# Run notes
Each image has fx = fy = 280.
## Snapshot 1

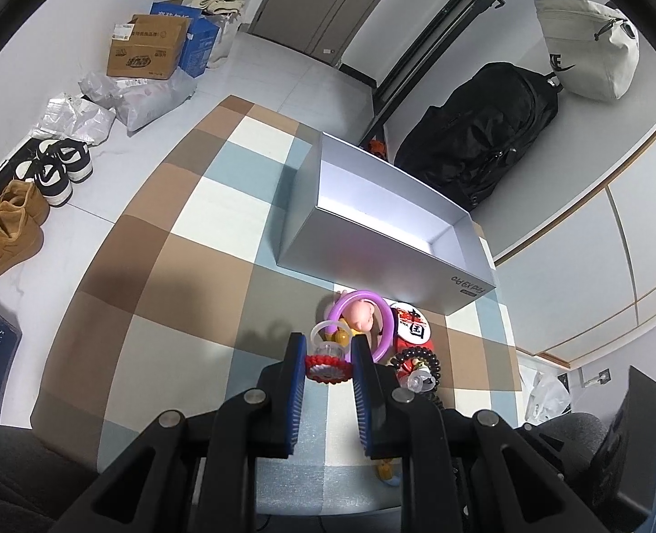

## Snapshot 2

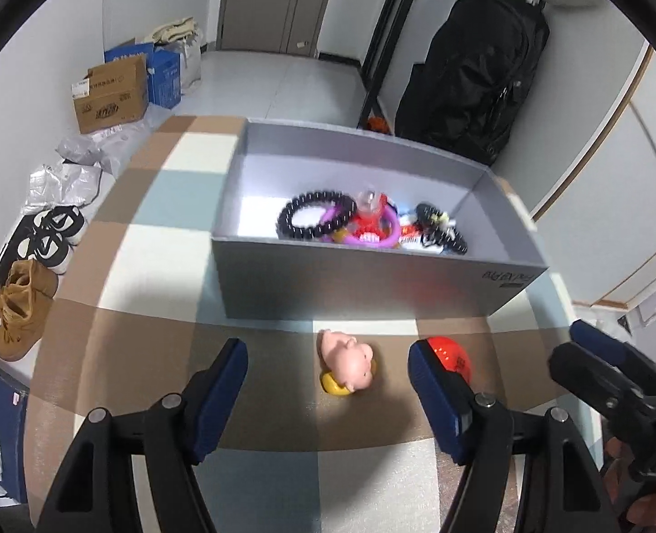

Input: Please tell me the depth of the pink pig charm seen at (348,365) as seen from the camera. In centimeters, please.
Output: 11.7 centimetres
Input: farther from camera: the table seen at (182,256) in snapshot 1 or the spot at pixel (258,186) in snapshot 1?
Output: The spot at pixel (258,186) in snapshot 1
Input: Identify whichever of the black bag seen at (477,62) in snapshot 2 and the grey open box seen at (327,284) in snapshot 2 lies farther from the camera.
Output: The black bag
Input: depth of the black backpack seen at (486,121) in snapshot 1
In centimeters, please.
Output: 42.2 centimetres
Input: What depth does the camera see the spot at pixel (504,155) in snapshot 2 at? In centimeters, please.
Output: 44.0 centimetres
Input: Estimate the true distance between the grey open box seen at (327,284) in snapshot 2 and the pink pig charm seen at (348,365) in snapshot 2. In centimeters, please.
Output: 3.7 centimetres
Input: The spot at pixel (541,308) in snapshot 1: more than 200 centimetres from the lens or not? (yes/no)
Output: No
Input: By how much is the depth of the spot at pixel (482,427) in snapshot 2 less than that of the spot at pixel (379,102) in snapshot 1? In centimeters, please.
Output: 170.9 centimetres
